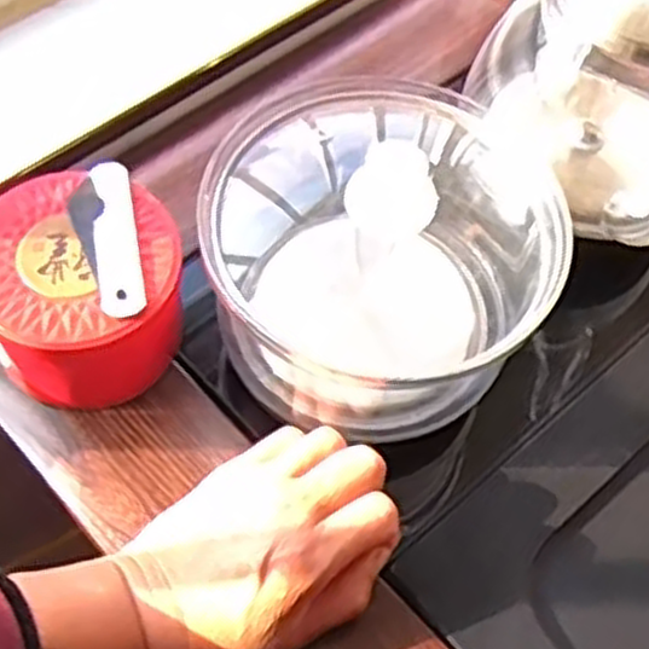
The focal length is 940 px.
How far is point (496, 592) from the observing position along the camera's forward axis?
17.36 inches

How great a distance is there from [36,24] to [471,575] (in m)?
0.42

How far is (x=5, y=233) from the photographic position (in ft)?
1.45

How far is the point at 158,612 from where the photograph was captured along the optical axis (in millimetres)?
381

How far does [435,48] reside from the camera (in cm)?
64.2

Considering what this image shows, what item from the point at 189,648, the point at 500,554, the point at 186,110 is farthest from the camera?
the point at 186,110

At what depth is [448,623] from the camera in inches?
16.97

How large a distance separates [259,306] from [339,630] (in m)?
0.16

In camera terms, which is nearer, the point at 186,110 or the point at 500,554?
the point at 500,554

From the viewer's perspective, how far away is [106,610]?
37.3cm

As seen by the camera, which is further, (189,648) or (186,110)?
(186,110)

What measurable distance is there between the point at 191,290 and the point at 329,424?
124mm

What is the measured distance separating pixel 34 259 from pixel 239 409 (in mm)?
138

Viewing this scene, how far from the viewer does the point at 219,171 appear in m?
0.42

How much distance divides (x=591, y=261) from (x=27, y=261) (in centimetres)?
33.3

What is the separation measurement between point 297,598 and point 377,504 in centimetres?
5.3

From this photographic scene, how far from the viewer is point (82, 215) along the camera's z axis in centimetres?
44.5

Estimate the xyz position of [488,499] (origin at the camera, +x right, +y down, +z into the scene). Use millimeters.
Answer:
(81, 88, 468)

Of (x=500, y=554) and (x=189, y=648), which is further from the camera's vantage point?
(x=500, y=554)

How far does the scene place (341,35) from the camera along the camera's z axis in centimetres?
62.7

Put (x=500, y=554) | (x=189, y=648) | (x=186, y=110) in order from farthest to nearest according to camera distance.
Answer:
(x=186, y=110)
(x=500, y=554)
(x=189, y=648)

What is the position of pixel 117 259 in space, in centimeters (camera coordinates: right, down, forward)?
(-9.7, -3.0, 43.7)

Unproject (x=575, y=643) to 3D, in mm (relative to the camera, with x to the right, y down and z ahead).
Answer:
(115, 147, 432)
